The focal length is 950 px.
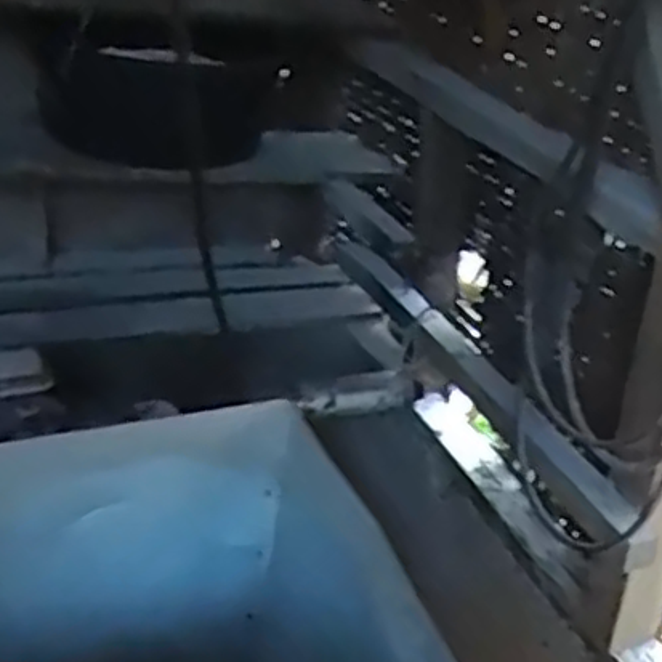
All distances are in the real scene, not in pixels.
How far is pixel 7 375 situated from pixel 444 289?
0.850m

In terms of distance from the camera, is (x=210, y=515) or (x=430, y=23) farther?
(x=430, y=23)

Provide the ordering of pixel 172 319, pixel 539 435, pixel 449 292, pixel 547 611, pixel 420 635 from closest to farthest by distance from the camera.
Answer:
pixel 420 635 → pixel 539 435 → pixel 547 611 → pixel 449 292 → pixel 172 319

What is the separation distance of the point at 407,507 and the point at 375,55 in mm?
827

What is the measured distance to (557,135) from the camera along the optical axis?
1398 millimetres

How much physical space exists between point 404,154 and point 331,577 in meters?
1.357

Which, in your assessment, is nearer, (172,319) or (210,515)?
(210,515)

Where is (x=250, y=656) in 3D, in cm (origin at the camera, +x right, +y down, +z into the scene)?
(-5.1, 21.0, 61.9)

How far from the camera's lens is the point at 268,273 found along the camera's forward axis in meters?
2.166

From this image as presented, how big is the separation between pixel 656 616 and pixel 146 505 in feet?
3.033

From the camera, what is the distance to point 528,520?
1501 millimetres

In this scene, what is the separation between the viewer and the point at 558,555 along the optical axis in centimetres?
145.7

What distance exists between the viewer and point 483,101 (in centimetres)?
146.3

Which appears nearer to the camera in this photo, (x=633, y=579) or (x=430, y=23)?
(x=633, y=579)

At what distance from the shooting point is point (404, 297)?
1.715 meters

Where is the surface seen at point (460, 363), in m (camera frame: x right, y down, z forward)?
(0.205, 0.051, 1.484)

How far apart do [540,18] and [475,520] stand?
837 mm

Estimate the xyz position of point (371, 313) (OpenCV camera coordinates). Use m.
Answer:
(0.087, -0.037, 2.019)

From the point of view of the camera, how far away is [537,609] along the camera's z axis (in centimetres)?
150.0

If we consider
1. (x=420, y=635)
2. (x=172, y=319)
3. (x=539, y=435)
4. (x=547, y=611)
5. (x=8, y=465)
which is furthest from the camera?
(x=172, y=319)

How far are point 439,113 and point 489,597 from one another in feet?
2.678

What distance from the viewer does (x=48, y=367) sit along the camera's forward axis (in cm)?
189.0

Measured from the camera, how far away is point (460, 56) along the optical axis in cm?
151.8
